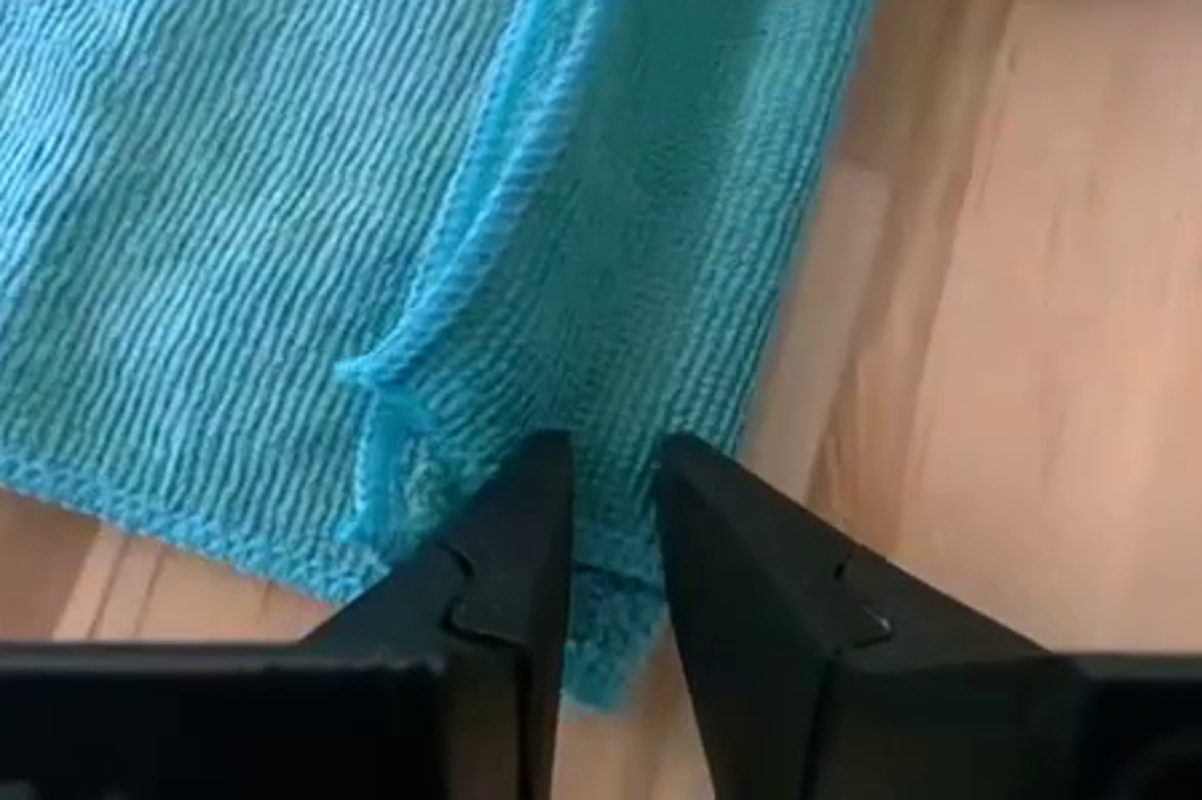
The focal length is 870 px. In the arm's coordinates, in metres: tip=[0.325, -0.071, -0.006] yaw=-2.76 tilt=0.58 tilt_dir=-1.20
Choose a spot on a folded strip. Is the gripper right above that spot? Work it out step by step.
Folded strip: pixel (598, 539)
Spot straight below the gripper: (630, 477)
Gap right in the picture: about -0.005 m
Gap up in the picture: about -0.007 m
Picture right, in the arm's axes = (cos(yaw), sin(yaw)) = (cos(-2.76), sin(-2.76)) = (-0.928, -0.372)
Picture up, in the arm's axes = (-sin(yaw), cos(yaw)) = (0.372, -0.928)
Move = gap right * picture right + gap up * picture up = -0.005 * (-0.928, -0.372) + (-0.007) * (0.372, -0.928) = (0.002, 0.008) m
Target = tip + move = (0.325, -0.071) + (0.002, 0.008) = (0.327, -0.063) m
Length of the move = sqrt(0.002^2 + 0.008^2) = 0.008 m
Lined up (within 0.02 m)? 0.008 < 0.02, so yes
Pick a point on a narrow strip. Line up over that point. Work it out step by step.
Narrow strip: pixel (678, 185)
Spot straight below the gripper: (630, 477)
Gap right in the picture: about 0.006 m
Gap up in the picture: about 0.036 m
Picture right, in the arm's axes = (cos(yaw), sin(yaw)) = (cos(-2.76), sin(-2.76)) = (-0.928, -0.372)
Picture up, in the arm's axes = (-sin(yaw), cos(yaw)) = (0.372, -0.928)
Move = gap right * picture right + gap up * picture up = 0.006 * (-0.928, -0.372) + 0.036 * (0.372, -0.928) = (0.008, -0.036) m
Target = tip + move = (0.325, -0.071) + (0.008, -0.036) = (0.333, -0.107) m
Length of the move = sqrt(0.008^2 + (-0.036)^2) = 0.037 m
Already lined up (within 0.02 m)? 0.037 >= 0.02, so no
